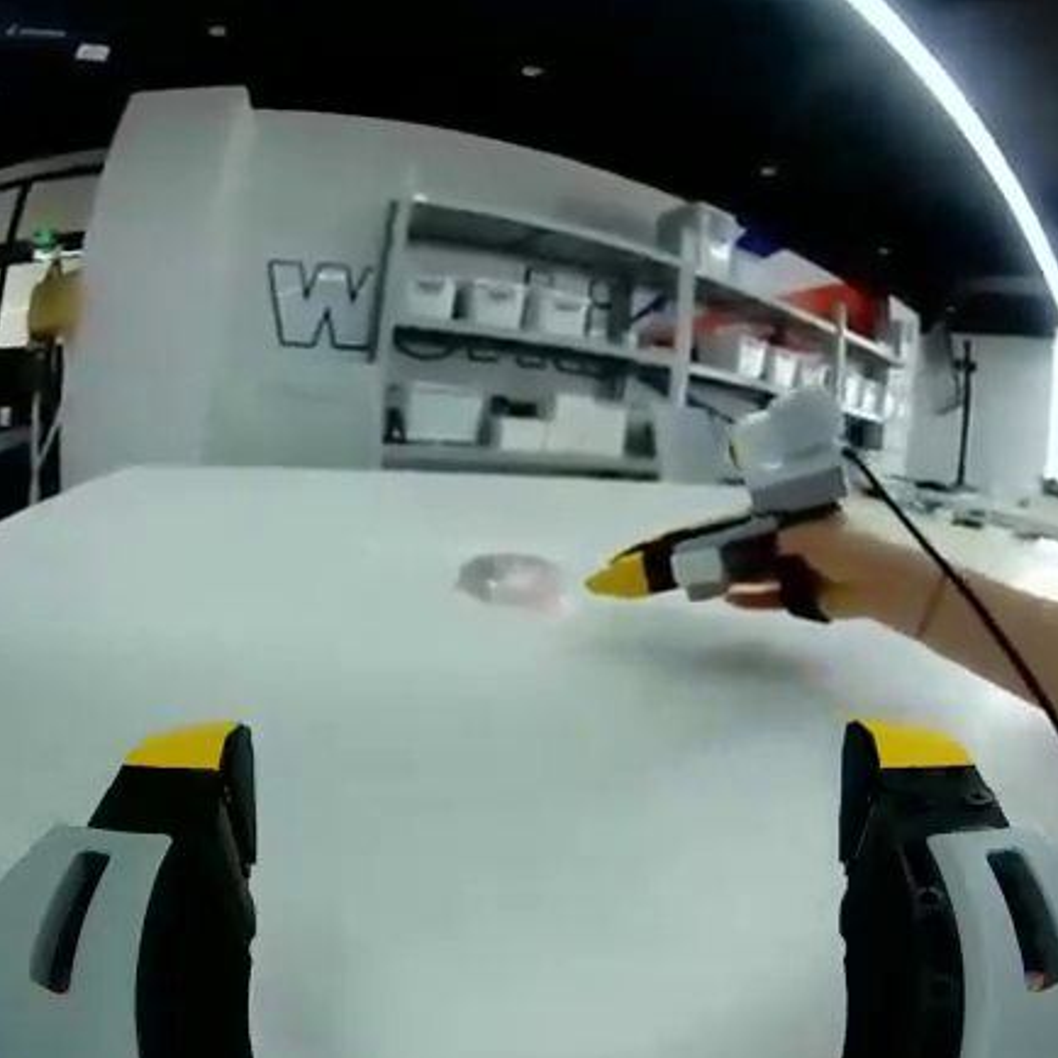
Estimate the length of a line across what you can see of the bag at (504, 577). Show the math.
True span ~ 9.2 cm
Edge pixels: (458, 571), (564, 586)
Apparent span = sqrt((564 - 458)**2 + (586 - 571)**2) = 107 px
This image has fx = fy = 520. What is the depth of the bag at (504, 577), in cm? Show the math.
Distance from the camera = focal length * true span / apparent span = 520 * 9.2 / 107 = 44.7 cm
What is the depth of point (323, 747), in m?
0.203
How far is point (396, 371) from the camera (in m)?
2.650
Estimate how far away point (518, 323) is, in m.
2.418
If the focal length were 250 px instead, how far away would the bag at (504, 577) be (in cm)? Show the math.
Distance from the camera = focal length * true span / apparent span = 250 * 9.2 / 107 = 21.5 cm
